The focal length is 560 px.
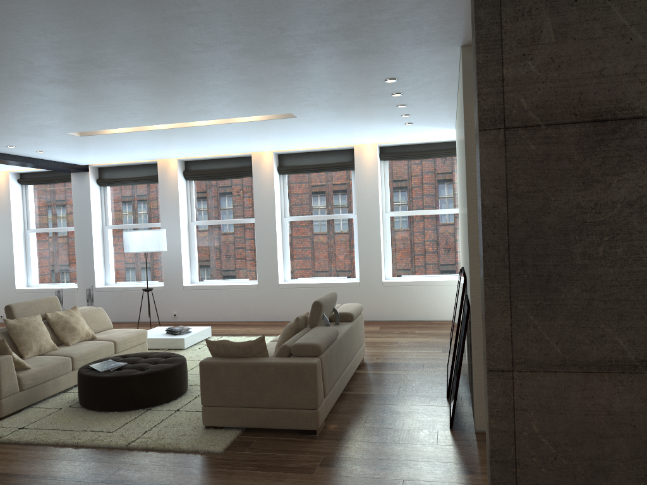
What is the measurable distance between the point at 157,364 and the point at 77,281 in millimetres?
6015

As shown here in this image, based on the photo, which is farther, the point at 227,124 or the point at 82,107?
the point at 227,124

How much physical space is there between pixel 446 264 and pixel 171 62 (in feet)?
21.1

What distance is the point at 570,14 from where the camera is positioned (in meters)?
2.24

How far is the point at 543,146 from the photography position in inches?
89.7

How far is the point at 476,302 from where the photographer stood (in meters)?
4.34

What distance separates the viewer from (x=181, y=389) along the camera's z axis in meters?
5.56

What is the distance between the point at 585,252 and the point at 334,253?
782 centimetres

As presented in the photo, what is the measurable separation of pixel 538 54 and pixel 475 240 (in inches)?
87.3

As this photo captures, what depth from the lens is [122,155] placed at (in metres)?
9.38

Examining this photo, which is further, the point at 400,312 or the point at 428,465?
the point at 400,312

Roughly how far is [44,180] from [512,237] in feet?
35.9

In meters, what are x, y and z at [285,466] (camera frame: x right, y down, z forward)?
(-0.27, 1.56, 3.91)

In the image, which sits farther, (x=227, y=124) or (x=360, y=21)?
(x=227, y=124)

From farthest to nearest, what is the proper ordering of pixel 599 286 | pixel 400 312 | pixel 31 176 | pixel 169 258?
pixel 31 176 > pixel 169 258 > pixel 400 312 > pixel 599 286

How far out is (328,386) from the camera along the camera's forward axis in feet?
15.9

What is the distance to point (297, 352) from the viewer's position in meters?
4.64

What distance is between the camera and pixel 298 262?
10178 millimetres

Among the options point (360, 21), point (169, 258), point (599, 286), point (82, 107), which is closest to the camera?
point (599, 286)

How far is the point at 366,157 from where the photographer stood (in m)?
9.51

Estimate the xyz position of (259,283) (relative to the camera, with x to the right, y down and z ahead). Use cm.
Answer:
(-115, 74, 1001)

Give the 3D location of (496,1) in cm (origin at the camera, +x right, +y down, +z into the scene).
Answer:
(71, -99, 229)

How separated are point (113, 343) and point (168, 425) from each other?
2412 mm
